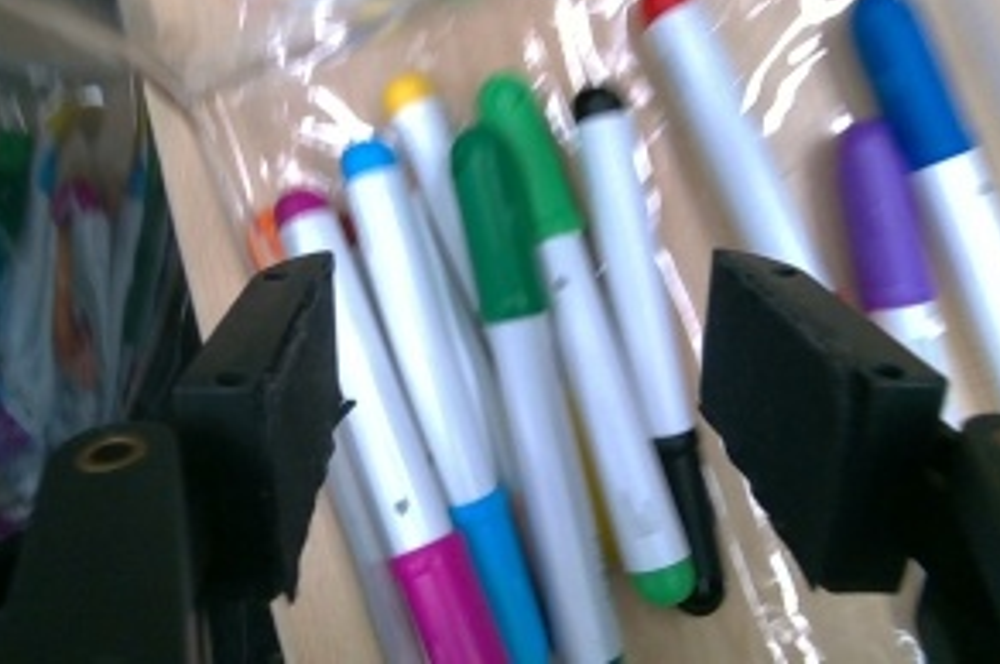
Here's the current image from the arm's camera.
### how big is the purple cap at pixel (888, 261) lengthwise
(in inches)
1.8 inches

